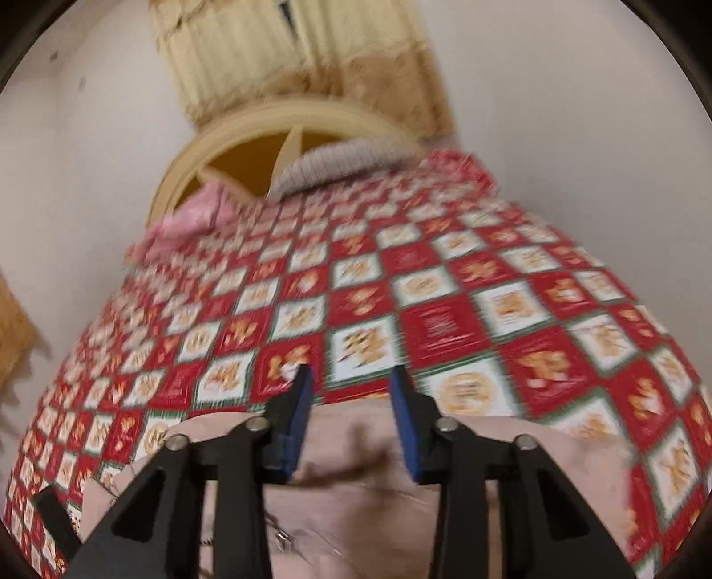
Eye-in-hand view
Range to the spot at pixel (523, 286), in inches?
About 12.6 in.
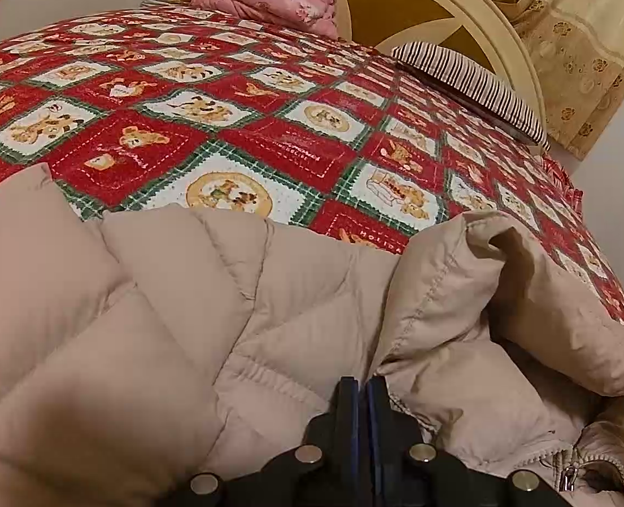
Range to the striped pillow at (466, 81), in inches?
About 37.5 in.
